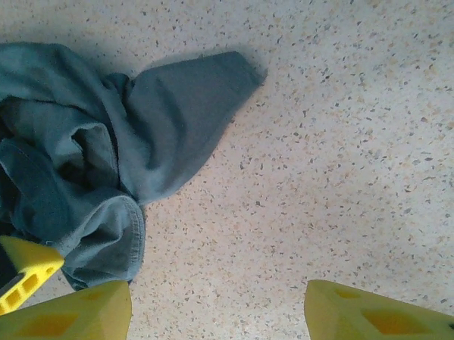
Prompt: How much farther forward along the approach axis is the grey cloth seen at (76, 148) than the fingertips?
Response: 170 millimetres

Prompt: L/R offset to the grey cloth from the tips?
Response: left: 118 millimetres

